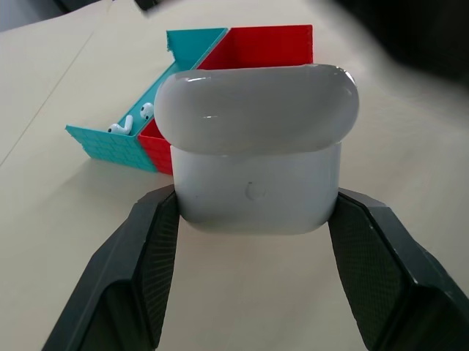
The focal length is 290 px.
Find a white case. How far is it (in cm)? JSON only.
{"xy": [258, 154], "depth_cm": 8.1}
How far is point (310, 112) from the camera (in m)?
0.07
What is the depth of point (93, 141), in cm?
26.9
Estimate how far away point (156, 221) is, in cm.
7.3
